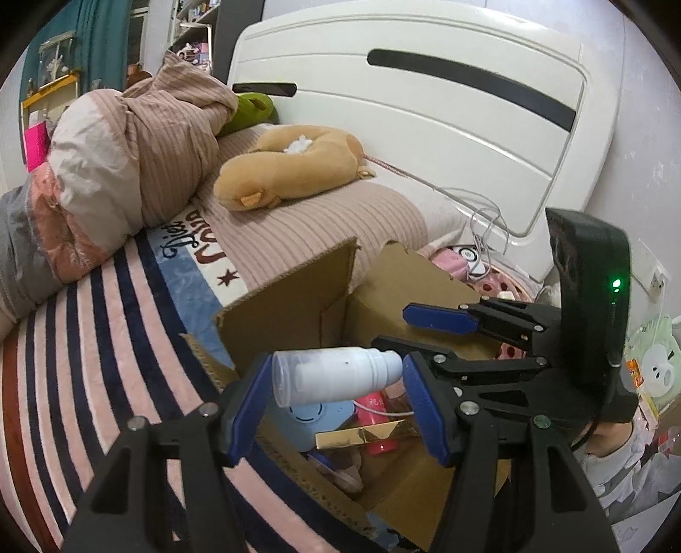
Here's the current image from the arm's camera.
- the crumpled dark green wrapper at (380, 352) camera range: No crumpled dark green wrapper in this image.
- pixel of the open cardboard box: (296, 307)
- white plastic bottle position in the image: (335, 379)
